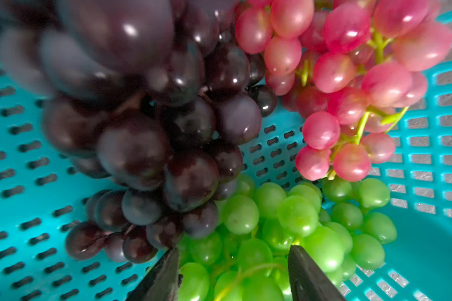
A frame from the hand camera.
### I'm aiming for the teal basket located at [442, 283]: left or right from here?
Easy: right.

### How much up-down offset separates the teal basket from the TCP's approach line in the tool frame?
The teal basket is 0.8 inches down.

